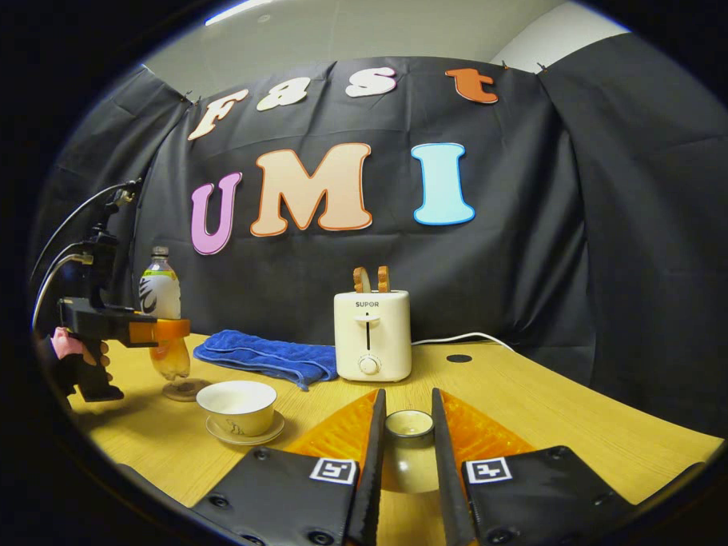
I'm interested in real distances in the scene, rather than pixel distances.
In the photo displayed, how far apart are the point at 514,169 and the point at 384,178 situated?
1.391 feet

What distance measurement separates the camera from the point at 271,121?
856mm

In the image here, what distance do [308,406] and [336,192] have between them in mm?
693

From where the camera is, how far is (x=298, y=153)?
812mm

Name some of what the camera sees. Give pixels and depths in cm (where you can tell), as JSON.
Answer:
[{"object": "wooden table", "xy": [539, 418], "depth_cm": 21.3}, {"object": "bottle", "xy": [158, 294]}, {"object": "folded blue towel", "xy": [262, 356], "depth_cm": 49.1}, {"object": "coaster", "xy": [183, 388]}, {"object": "white toaster", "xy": [371, 334], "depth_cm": 42.1}, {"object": "lidless teacup", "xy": [240, 405], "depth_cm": 23.9}]

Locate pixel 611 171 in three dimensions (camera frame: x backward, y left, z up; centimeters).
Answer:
(-42.6, -69.1, 35.6)

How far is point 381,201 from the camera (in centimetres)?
78.3

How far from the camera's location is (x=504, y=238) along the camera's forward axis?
64.8cm

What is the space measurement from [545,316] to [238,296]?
1.022 meters

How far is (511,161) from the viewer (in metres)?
0.666

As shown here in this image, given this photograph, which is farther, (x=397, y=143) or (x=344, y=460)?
(x=397, y=143)

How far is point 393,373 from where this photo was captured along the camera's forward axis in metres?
0.414

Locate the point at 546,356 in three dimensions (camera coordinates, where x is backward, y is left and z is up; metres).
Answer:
(-0.600, -0.546, -0.295)

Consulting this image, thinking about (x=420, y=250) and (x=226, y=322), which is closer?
(x=420, y=250)

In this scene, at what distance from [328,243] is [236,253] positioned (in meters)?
0.359

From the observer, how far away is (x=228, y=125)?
912 millimetres

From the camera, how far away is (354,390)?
39.4 cm
